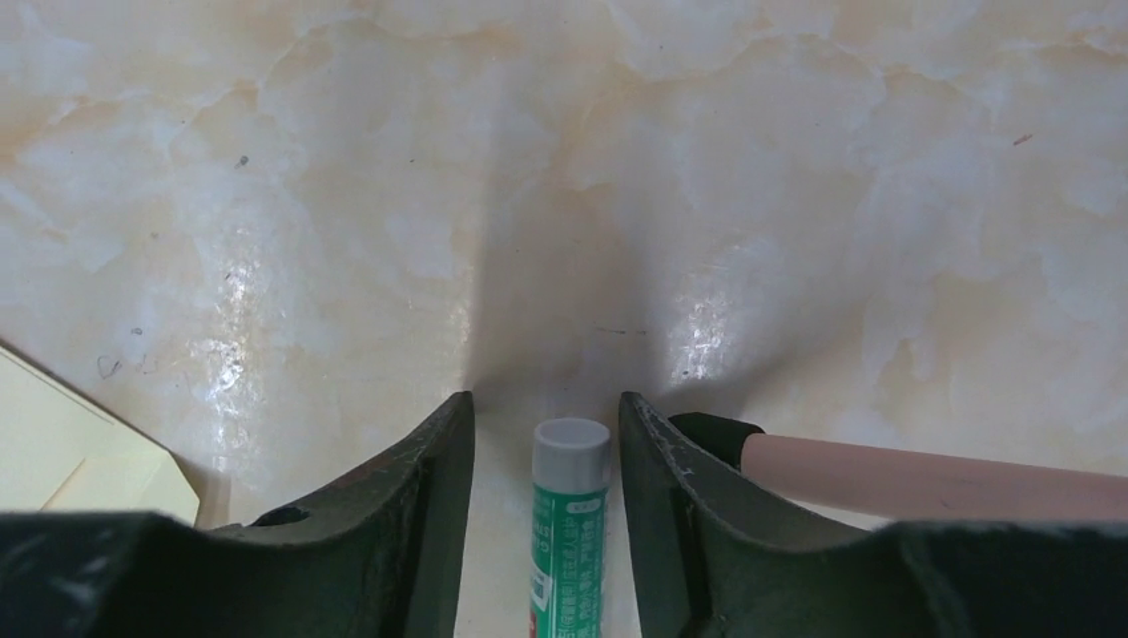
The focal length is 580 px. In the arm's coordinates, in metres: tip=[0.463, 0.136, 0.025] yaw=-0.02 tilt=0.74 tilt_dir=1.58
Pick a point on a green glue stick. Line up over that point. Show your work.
Green glue stick: at (573, 439)
Where the gripper would land: (549, 398)
Error right in the picture ≈ 0.006 m
Error up in the picture ≈ -0.006 m
Picture right, in the arm's axes = (cos(yaw), sin(yaw)) = (cos(-0.02), sin(-0.02)) = (1.000, -0.020)
Picture up, in the arm's axes = (-sin(yaw), cos(yaw)) = (0.020, 1.000)
Move = error right × picture right + error up × picture up = 0.006 × (1.000, -0.020) + (-0.006) × (0.020, 1.000) = (0.006, -0.006) m
New position = tip + move = (0.463, 0.136) + (0.006, -0.006) = (0.469, 0.130) m
Length of the move = √(0.006² + (-0.006)²) = 0.008 m
Lined up before moving (within 0.02 m)? 0.008 < 0.02, so yes
